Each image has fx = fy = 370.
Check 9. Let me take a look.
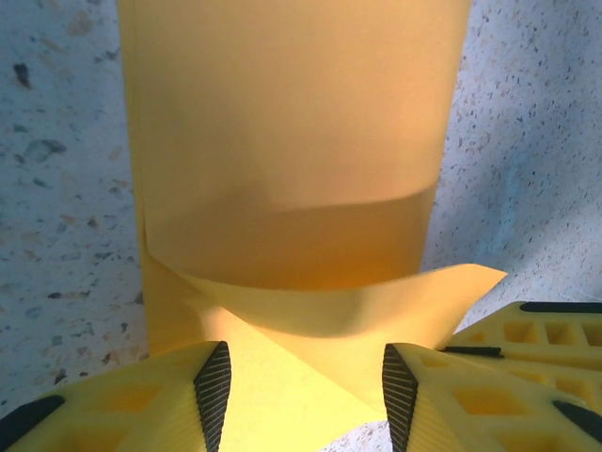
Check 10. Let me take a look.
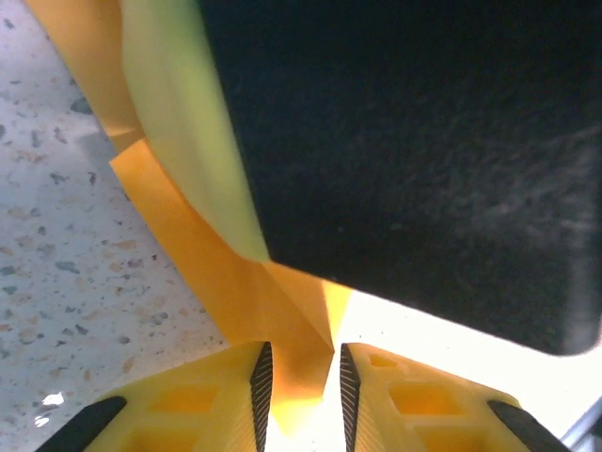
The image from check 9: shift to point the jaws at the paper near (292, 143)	left: 0.4 cm, then up: 4.9 cm
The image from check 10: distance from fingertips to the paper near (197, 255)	3.8 cm
